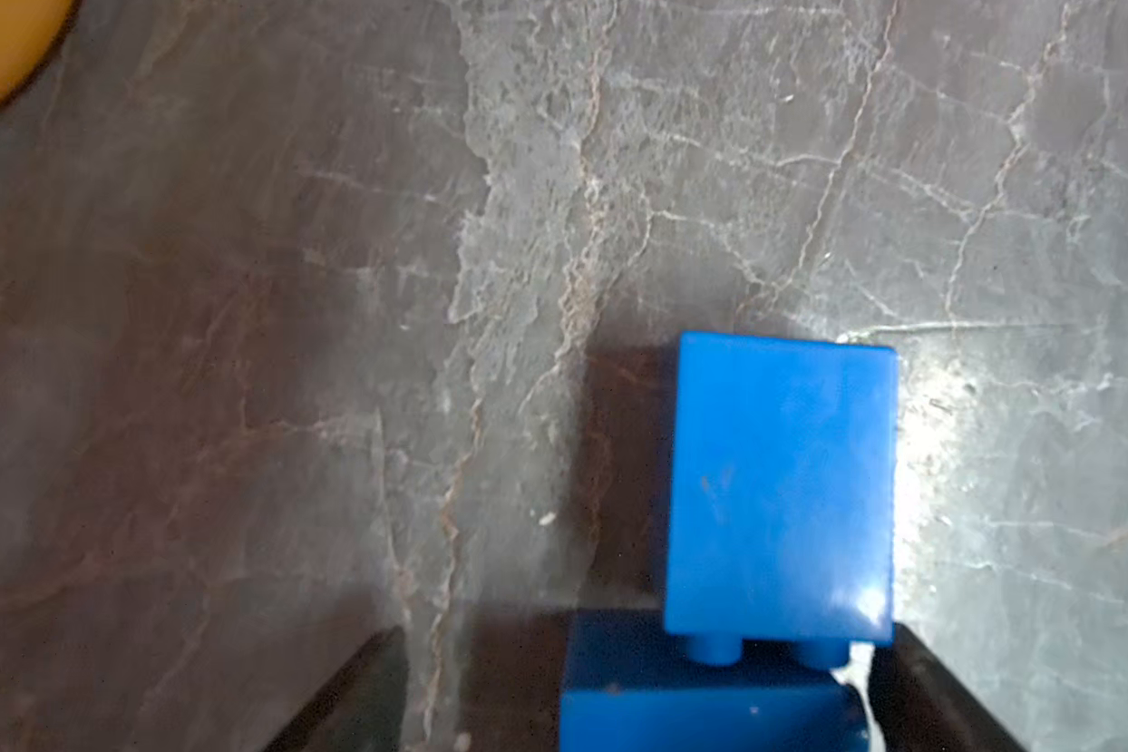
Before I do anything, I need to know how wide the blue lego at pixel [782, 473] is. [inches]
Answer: Approx. 1.2 inches.
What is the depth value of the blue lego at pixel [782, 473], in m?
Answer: Approx. 0.085 metres.
